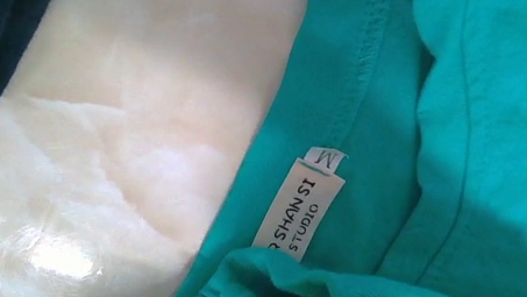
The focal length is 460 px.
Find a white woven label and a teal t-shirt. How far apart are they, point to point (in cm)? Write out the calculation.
White woven label: at (300, 216), depth: about 14.2 cm
Teal t-shirt: at (525, 85), depth: about 14.1 cm
Gap across the image: about 8.0 cm
Depth gap = 14.2 - 14.1 = 0.1 cm
Straight-line distance = sqrt(gap across the image^2 + depth gap^2) = sqrt(8.0^2 + 0.1^2) = 8.0 cm
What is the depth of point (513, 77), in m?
0.139
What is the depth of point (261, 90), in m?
0.129
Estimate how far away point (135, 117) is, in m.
0.125
